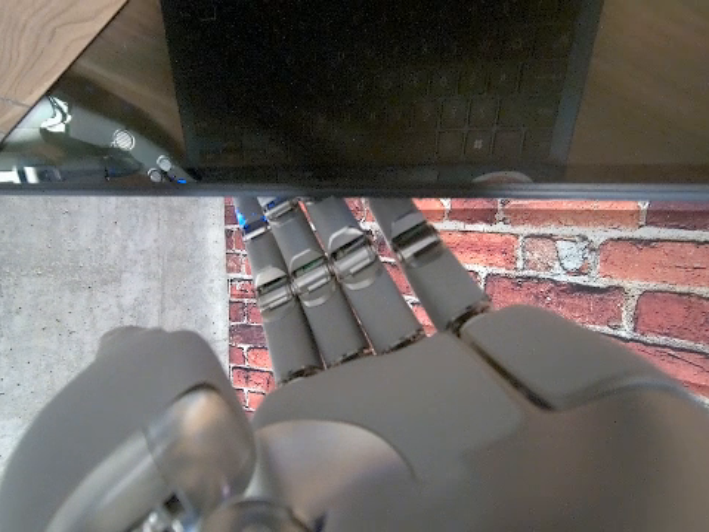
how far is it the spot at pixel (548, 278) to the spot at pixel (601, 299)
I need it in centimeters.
Approximately 7.3 cm
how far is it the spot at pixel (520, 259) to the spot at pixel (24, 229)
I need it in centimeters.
Approximately 100.0 cm
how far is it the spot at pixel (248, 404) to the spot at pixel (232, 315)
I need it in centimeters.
Approximately 27.3 cm
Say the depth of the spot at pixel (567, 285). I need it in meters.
Approximately 0.596 m
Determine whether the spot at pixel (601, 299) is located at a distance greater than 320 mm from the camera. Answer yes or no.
Yes
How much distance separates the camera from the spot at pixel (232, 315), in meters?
Approximately 1.001 m
